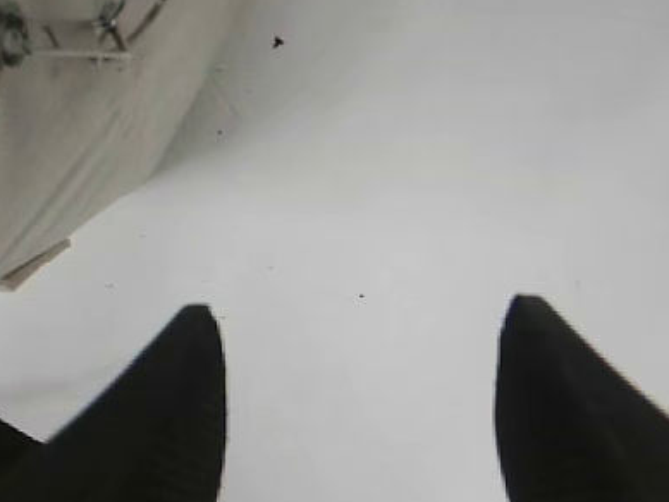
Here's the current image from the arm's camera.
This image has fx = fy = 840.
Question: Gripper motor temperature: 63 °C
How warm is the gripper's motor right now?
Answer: The gripper motor is at 63 °C.

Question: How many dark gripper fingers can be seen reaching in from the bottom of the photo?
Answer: Two dark gripper fingers are visible.

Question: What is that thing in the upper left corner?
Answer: I can't say for certain, but it is a pale beige, creased object with some shiny metal parts near the top.

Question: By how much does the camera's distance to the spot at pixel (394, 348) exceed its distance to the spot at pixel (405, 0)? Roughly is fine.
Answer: Depth difference is 4 cm.

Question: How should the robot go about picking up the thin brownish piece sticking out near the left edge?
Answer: It should pinch it gently by its exposed end and pull slowly, in case it is attached to or caught under whatever is beside it.

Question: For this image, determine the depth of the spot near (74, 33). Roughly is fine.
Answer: It's roughly 17 cm from the lens.

